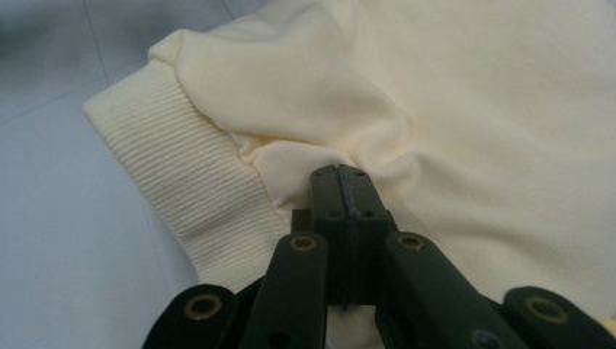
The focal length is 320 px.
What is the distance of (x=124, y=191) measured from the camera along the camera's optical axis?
0.542 ft

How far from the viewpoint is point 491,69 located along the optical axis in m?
0.165

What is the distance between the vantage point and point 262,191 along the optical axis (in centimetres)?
11.5

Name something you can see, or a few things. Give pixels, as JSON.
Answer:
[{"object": "ribbed cuff band", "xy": [191, 191]}]

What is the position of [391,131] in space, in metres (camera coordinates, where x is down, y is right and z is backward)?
(-0.019, 0.038, -0.141)

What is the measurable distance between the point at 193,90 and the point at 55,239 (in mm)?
120

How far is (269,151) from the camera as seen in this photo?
0.377 feet

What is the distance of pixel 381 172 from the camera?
130mm

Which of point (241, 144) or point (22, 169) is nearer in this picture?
point (241, 144)

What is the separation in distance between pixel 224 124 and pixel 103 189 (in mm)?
103

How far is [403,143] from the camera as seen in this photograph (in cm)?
14.6

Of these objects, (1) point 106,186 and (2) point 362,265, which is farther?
(1) point 106,186

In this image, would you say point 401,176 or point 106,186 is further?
point 106,186

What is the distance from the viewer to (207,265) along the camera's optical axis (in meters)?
0.113

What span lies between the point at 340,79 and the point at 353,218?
69 mm

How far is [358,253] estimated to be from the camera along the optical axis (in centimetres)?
8.2

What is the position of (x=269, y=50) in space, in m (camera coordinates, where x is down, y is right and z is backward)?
(-0.045, -0.014, -0.116)
